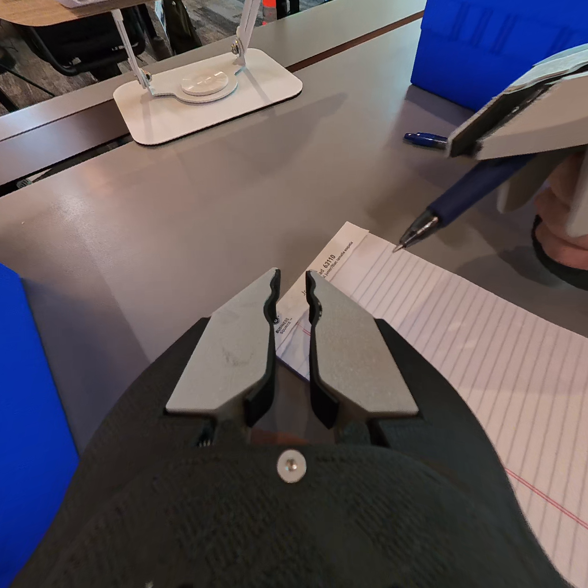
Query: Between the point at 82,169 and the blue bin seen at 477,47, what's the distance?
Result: 43.1 centimeters
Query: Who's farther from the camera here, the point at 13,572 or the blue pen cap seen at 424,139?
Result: the blue pen cap seen at 424,139
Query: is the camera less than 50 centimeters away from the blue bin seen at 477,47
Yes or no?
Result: yes
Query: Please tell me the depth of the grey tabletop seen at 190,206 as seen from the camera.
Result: 23.6 centimeters
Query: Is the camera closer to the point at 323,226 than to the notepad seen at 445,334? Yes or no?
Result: no
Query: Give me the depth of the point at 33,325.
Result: 18.1 centimeters
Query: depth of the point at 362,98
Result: 31.0 centimeters
